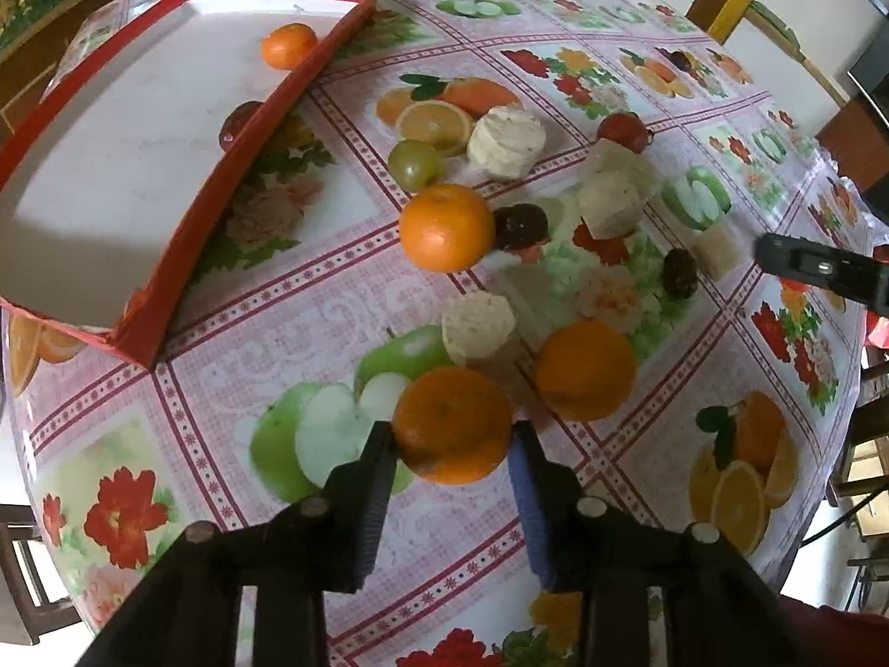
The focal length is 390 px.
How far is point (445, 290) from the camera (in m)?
0.152
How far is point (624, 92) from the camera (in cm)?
24.1
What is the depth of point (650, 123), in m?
0.230
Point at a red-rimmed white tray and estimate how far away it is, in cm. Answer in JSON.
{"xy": [129, 178], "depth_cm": 13.3}
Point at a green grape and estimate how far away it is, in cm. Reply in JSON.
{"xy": [415, 164], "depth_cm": 15.2}
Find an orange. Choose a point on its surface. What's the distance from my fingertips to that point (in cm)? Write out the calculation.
Where the fingertips would meet: at (450, 432), depth ≈ 13.1 cm
Orange: at (450, 416), depth ≈ 10.4 cm
Forward = object depth - fingertip depth = 10.4 - 13.1 = -2.7 cm
Right of the fingertips ≈ 0.0 cm
Down from the fingertips ≈ -1.1 cm
Total distance = √(forward² + right² + down²) = √((-2.7)² + 0.0² + (-1.1)²) = 2.9 cm
